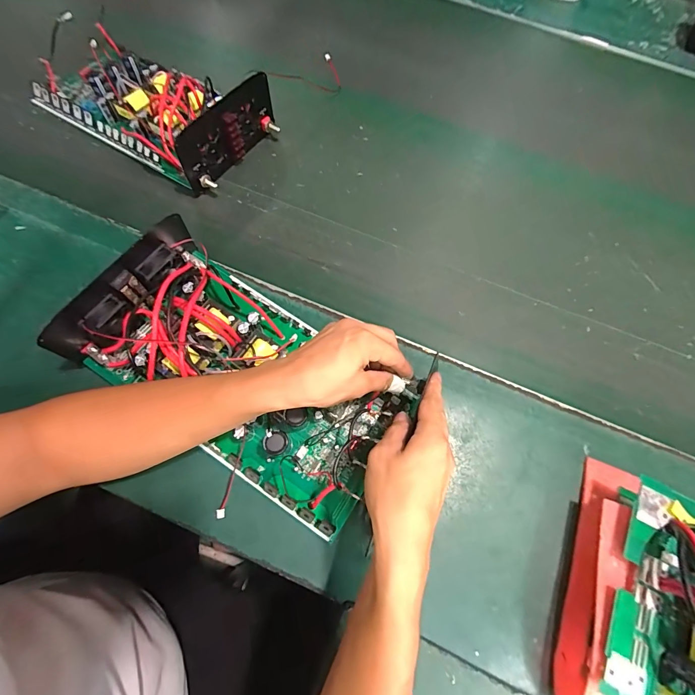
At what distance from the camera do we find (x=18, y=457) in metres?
0.28

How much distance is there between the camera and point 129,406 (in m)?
0.32

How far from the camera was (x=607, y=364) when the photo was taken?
46.0 cm

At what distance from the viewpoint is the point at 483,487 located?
0.39m

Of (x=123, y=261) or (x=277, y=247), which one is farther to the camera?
(x=277, y=247)

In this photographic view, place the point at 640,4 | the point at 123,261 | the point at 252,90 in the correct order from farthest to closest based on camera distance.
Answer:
the point at 640,4, the point at 252,90, the point at 123,261

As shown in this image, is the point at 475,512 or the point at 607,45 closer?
the point at 475,512

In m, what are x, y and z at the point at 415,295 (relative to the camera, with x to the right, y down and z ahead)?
(0.093, -0.072, 0.487)

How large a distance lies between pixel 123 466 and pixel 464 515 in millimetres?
340

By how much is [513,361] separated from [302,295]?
0.939 ft

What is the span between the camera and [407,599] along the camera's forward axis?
0.24 m

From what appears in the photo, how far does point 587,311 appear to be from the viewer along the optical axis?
19.38 inches

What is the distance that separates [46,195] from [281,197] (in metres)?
0.32

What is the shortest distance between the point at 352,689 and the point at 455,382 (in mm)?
299

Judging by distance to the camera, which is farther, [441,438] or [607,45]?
[607,45]

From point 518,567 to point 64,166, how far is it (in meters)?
0.80

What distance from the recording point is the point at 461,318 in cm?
48.0

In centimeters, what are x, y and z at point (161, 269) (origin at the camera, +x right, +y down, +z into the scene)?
(-20.9, -8.8, 39.9)

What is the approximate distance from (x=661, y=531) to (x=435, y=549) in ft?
0.68

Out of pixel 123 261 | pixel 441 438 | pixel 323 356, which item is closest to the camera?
pixel 441 438

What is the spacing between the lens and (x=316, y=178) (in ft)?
1.82

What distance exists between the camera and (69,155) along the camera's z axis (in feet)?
1.79

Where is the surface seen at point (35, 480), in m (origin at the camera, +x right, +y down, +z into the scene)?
(-0.253, 0.108, 0.287)
